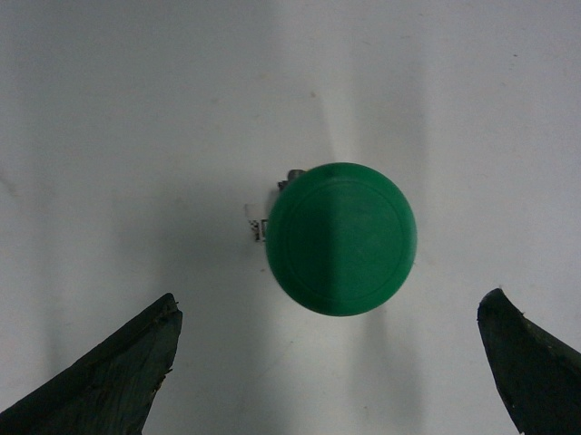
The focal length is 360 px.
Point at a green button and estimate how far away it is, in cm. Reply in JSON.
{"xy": [341, 237], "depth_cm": 9.0}
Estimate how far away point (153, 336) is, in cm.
8.3
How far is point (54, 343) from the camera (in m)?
0.16
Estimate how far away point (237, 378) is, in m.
0.16
